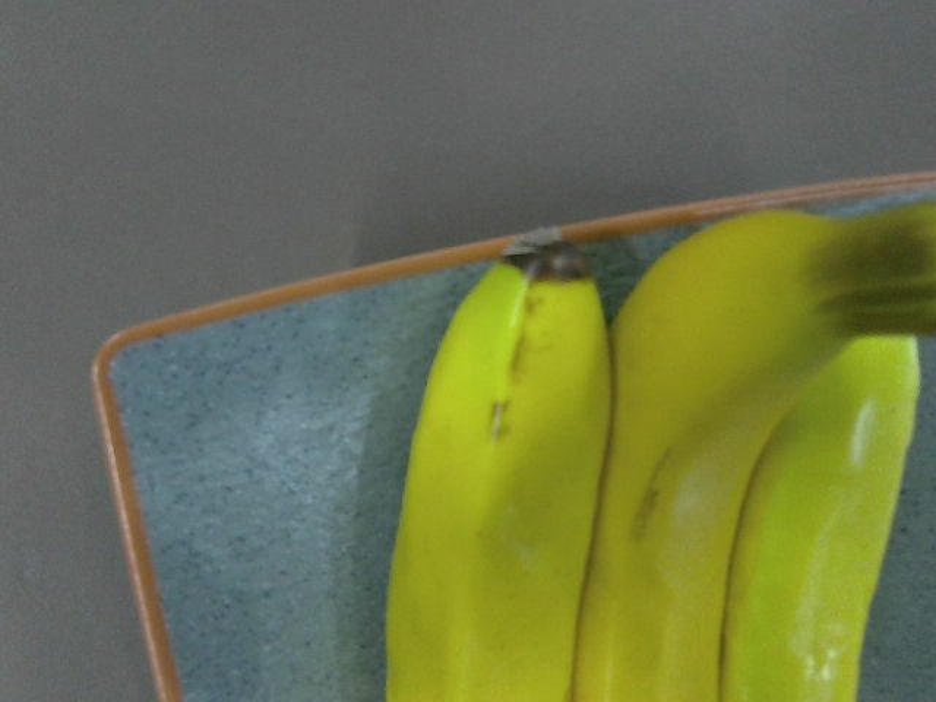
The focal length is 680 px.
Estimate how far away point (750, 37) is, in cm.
21.3
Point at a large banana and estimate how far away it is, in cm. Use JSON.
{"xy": [512, 432], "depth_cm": 12.7}
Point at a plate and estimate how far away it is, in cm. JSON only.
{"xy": [258, 413], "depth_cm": 14.2}
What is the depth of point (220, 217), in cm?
19.3
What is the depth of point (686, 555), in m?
0.139
